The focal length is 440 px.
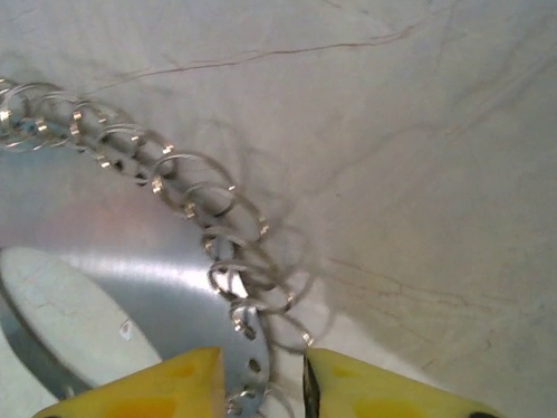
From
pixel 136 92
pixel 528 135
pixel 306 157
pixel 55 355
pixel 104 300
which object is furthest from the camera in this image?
pixel 55 355

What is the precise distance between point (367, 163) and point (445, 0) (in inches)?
1.34

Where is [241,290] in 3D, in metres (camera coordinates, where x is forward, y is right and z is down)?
(0.119, -0.010, 0.022)

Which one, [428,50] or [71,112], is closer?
[428,50]

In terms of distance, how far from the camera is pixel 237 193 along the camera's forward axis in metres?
0.115

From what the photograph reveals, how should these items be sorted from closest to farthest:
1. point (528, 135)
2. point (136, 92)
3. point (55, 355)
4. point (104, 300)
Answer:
point (528, 135) → point (136, 92) → point (104, 300) → point (55, 355)

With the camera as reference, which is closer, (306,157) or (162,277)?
(306,157)

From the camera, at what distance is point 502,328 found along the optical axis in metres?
0.088

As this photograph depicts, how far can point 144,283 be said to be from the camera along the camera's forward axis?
0.465 ft

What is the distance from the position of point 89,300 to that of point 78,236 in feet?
0.081

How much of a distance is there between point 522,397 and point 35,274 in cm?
17.5

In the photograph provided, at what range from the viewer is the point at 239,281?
11.8 cm

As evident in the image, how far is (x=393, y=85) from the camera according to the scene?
0.294 ft

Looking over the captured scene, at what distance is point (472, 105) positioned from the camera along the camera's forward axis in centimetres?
8.3

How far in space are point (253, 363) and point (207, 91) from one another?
7.6cm

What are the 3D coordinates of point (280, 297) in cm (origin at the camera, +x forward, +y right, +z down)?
(11.5, 0.0, 2.3)

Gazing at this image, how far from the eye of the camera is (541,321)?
0.084 meters

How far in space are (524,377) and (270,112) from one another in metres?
0.077

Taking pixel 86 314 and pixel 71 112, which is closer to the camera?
pixel 71 112

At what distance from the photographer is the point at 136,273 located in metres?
0.143

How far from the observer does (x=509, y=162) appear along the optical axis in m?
0.082

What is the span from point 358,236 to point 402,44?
0.041m

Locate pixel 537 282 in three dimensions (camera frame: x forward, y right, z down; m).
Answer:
(0.084, 0.048, 0.014)
